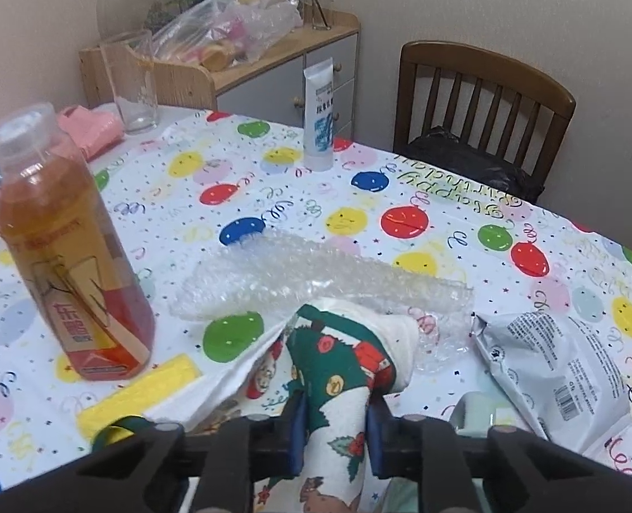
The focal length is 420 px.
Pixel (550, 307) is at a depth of 31 centimetres.
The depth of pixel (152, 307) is 31 centimetres.
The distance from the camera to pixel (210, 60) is 64 centimetres.
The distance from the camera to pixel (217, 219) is 39 centimetres.
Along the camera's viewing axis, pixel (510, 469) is 7 centimetres out.
